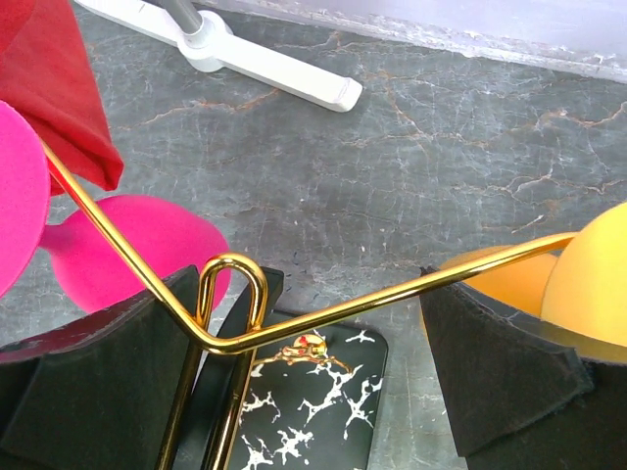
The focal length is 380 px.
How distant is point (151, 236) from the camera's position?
7.32 inches

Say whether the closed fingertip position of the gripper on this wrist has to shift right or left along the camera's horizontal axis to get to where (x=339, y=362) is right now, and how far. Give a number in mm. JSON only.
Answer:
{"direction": "right", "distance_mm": 25}

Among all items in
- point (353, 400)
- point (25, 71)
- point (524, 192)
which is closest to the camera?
point (25, 71)

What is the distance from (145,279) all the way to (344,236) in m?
0.286

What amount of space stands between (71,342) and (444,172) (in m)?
0.358

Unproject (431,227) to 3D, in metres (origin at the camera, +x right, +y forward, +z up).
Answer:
(0.115, 0.370, 0.008)

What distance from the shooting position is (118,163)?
0.781 feet

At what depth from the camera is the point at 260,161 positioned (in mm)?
406

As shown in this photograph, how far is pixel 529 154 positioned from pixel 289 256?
254 mm

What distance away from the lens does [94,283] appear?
17.9 centimetres

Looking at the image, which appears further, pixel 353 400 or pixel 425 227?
pixel 425 227

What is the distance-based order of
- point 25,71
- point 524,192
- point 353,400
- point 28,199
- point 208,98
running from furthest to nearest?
point 208,98, point 524,192, point 353,400, point 25,71, point 28,199

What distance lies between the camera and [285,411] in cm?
34.6

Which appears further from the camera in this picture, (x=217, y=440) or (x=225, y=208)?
(x=225, y=208)

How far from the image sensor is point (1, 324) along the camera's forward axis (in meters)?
0.422

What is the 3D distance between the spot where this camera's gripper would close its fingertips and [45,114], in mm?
151

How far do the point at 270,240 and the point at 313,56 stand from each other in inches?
8.14

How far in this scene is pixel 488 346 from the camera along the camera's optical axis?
0.093 m

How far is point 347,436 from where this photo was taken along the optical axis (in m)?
0.336

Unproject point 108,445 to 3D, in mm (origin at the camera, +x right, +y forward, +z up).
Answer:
(-45, 83, -46)

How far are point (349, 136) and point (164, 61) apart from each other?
239 millimetres

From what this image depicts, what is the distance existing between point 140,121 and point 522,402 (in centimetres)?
46.1

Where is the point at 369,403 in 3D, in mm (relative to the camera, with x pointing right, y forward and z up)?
(50, 338, -149)

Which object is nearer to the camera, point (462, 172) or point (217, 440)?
point (217, 440)

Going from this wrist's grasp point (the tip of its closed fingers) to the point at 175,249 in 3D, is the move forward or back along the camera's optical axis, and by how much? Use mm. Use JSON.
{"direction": "forward", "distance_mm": 43}

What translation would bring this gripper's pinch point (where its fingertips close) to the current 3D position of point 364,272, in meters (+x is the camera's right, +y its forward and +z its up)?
(0.052, 0.223, -0.019)

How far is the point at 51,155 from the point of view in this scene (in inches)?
4.54
